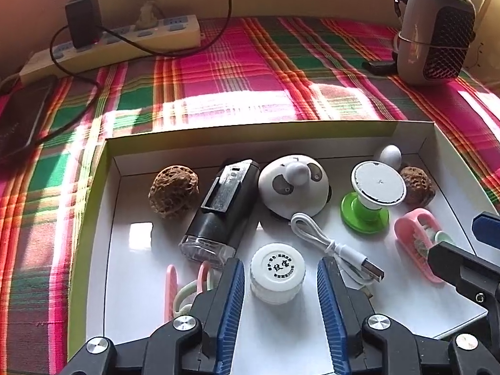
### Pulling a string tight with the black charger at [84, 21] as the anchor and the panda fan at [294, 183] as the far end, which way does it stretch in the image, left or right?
Right

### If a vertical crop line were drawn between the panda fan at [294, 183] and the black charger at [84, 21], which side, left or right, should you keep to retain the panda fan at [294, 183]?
Right

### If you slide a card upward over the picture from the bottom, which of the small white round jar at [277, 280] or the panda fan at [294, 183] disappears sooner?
The small white round jar

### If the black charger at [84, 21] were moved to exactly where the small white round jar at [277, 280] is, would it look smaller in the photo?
No

